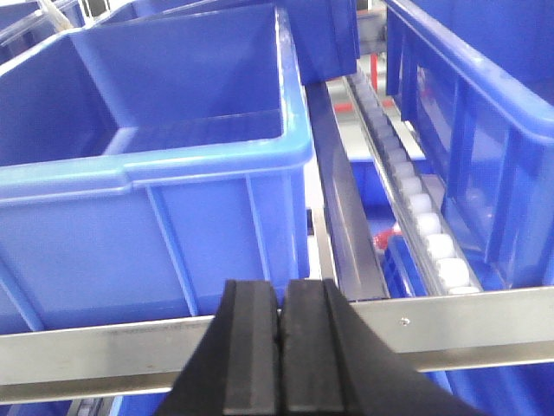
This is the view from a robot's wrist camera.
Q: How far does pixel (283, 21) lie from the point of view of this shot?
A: 0.541 m
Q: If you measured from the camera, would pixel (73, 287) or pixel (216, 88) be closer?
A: Pixel (73, 287)
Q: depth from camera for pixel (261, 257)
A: 0.312 m
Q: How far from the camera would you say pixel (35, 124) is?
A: 0.547 m
